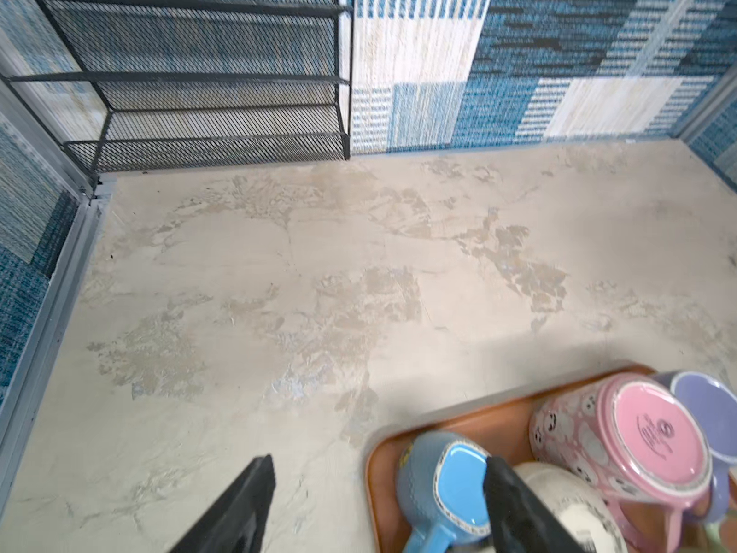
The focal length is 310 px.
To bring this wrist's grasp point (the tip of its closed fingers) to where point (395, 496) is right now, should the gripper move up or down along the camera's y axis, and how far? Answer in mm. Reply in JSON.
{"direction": "down", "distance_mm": 150}

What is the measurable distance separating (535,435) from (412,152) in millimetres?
464

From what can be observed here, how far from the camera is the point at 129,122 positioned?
0.447 metres

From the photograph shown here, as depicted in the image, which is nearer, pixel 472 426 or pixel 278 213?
pixel 472 426

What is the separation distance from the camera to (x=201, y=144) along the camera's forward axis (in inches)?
18.92

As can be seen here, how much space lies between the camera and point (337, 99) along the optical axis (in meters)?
0.477

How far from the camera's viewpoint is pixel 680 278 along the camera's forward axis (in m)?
0.460

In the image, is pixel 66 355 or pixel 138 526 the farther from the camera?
pixel 66 355

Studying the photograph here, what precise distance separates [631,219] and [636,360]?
0.255m

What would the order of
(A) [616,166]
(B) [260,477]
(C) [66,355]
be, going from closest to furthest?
(B) [260,477] < (C) [66,355] < (A) [616,166]

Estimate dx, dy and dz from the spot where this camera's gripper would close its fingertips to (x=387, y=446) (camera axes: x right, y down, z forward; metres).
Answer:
(0.017, 0.117, 0.230)

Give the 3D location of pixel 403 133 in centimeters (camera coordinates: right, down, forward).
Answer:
(6.5, -24.9, 56.7)

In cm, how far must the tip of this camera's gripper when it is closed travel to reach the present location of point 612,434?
23.9

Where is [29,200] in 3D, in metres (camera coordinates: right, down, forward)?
(-0.459, -0.097, 0.432)

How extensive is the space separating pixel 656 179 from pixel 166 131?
2.836 feet

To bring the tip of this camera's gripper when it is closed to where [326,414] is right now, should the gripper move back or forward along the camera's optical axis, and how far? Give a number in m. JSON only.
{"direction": "forward", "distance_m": 0.246}

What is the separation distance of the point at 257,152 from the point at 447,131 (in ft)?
1.142

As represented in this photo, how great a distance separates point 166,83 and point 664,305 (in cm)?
76.1

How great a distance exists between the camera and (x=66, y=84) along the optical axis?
1.334 ft

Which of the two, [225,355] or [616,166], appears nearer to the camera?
[225,355]

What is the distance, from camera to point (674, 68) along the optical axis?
1.828 ft

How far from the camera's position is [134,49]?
1.286ft

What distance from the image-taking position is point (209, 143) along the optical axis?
484mm

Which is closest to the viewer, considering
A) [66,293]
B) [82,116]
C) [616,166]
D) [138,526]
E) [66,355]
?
[138,526]

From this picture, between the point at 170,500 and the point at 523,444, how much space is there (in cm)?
35.3

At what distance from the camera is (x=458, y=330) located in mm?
398

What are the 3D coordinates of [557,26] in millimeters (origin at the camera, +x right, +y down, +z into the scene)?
(299, -369, 466)
